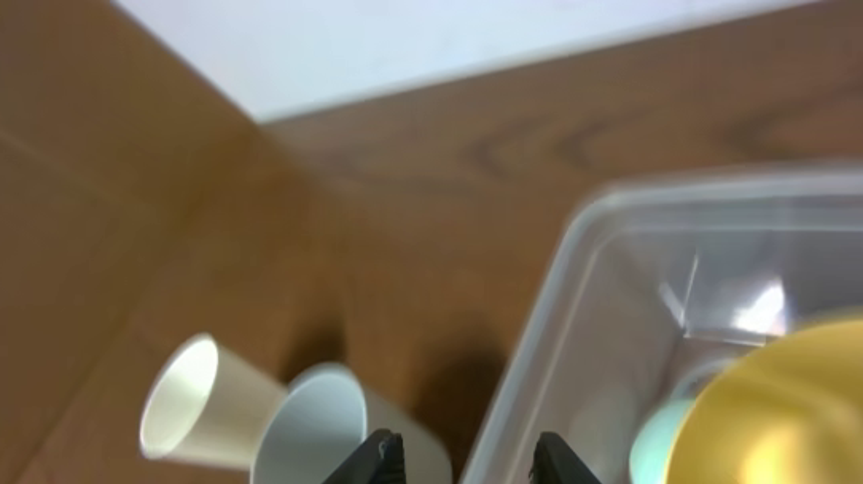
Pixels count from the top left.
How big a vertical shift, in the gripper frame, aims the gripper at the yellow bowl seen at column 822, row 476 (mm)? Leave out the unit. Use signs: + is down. 50
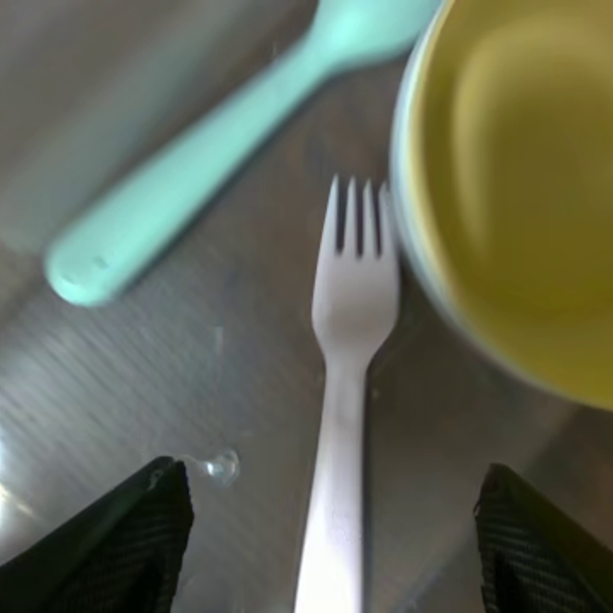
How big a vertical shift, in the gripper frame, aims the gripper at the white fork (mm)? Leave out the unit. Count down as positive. -5
